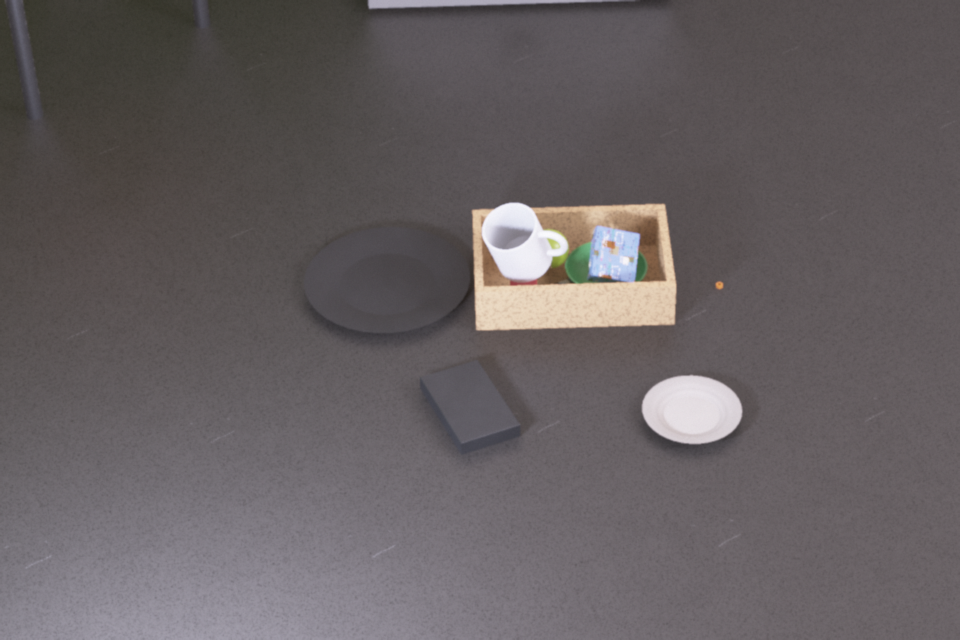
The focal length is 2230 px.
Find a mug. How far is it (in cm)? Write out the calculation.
Pixel: (520, 242)
Endpoints: (490, 213), (546, 269)
Apparent size = sqrt((546 - 490)^2 + (269 - 213)^2) = 79 px
True size: about 11.9 cm
Depth = focal length * true size / apparent size = 2230 * 11.9 / 79 = 335.9 cm
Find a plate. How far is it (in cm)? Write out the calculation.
Pixel: (692, 409)
Endpoints: (642, 409), (741, 409)
Apparent size = 741 - 642 = 99 px
True size: about 14.2 cm
Depth = focal length * true size / apparent size = 2230 * 14.2 / 99 = 319.9 cm
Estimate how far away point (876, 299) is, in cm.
341.6
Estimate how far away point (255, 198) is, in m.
3.639
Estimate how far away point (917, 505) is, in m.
3.082
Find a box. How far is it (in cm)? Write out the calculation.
Pixel: (613, 256)
Endpoints: (610, 282), (616, 230)
Apparent size = sqrt((616 - 610)^2 + (282 - 230)^2) = 52 px
True size: about 8.4 cm
Depth = focal length * true size / apparent size = 2230 * 8.4 / 52 = 360.2 cm
